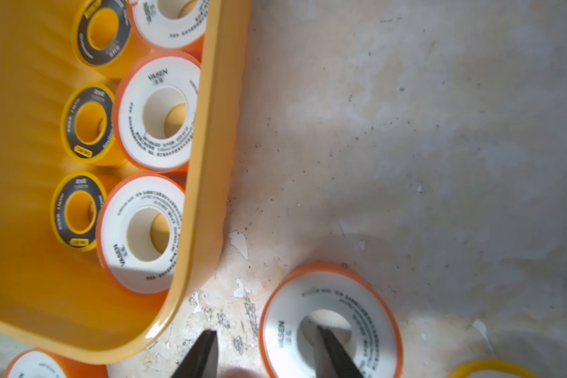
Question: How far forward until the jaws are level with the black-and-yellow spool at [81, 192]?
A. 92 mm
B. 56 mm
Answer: A

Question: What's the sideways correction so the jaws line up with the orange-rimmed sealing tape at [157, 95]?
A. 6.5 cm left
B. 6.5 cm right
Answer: A

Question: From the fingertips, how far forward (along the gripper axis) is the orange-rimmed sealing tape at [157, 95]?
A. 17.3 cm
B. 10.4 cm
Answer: B

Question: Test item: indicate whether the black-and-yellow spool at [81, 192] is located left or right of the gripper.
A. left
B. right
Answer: A

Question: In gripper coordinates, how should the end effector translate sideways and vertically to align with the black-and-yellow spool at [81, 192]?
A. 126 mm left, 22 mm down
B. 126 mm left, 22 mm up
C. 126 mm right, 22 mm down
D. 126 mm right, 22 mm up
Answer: B

